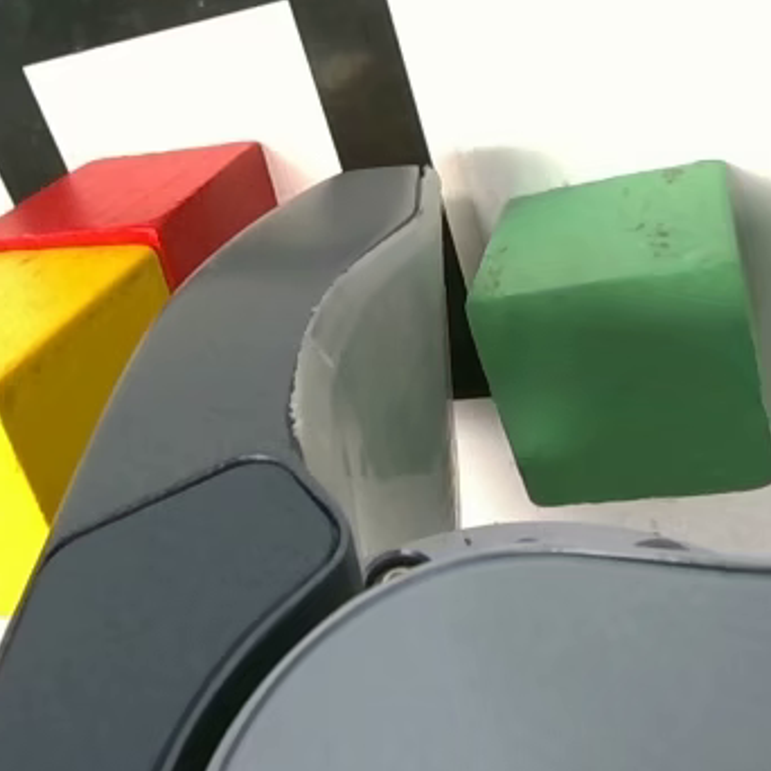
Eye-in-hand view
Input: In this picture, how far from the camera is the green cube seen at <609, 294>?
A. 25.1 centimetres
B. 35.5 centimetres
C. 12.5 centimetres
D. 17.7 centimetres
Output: C
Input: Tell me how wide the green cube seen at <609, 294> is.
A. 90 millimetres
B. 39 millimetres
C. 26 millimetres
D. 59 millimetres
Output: B
